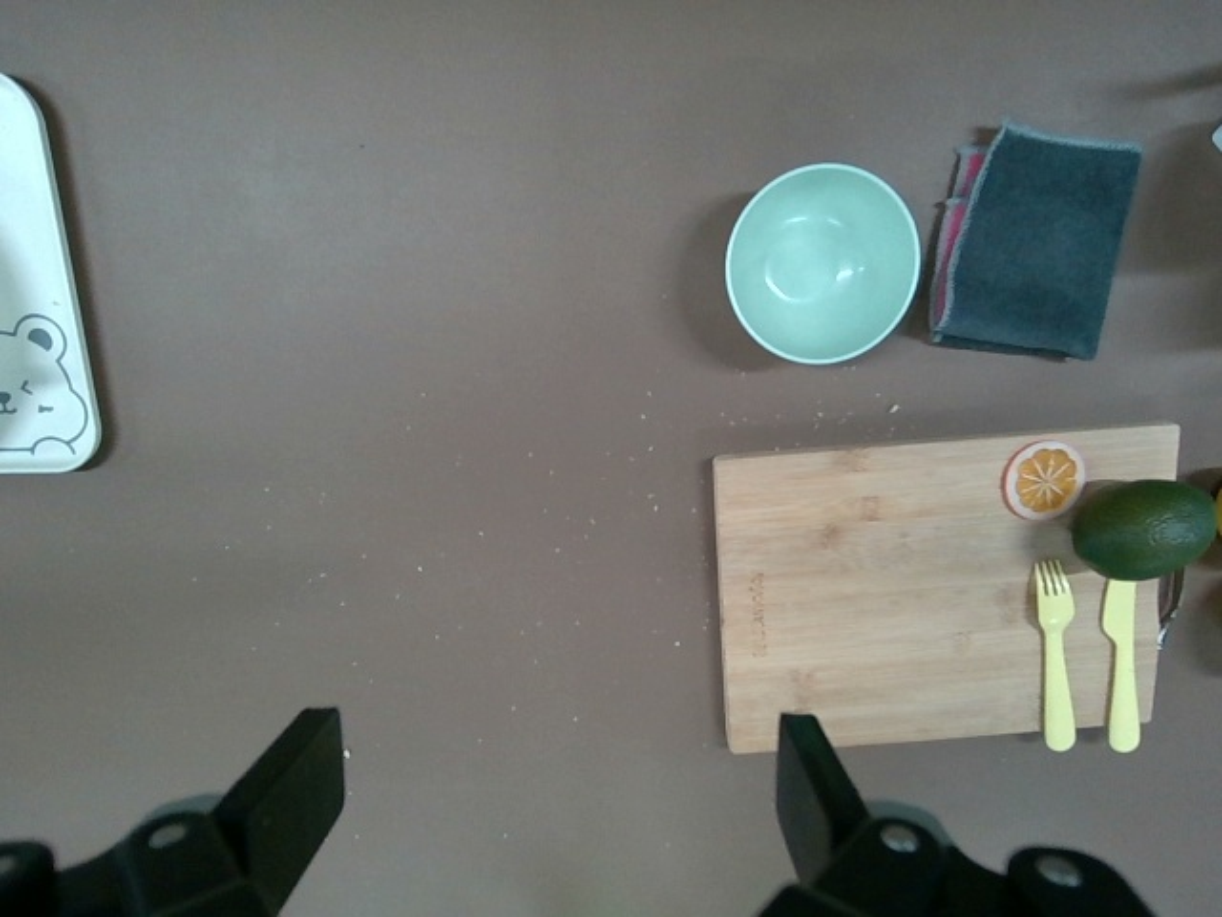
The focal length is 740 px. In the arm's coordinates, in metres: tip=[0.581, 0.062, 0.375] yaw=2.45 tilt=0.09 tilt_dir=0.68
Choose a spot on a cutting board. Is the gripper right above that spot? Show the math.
Cutting board: pixel (875, 562)
Spot straight below the gripper: (604, 438)
Error right in the picture ≈ 0.196 m
Error up in the picture ≈ -0.091 m
Picture right, in the arm's axes = (cos(yaw), sin(yaw)) = (cos(2.45), sin(2.45)) = (-0.770, 0.638)
Picture up, in the arm's axes = (-sin(yaw), cos(yaw)) = (-0.638, -0.770)
Move = error right × picture right + error up × picture up = 0.196 × (-0.770, 0.638) + (-0.091) × (-0.638, -0.770) = (-0.093, 0.195) m
New position = tip + move = (0.581, 0.062) + (-0.093, 0.195) = (0.488, 0.257) m
Length of the move = √((-0.093)² + 0.195²) = 0.216 m
Lined up (within 0.02 m)? 0.216 ≥ 0.02, so no
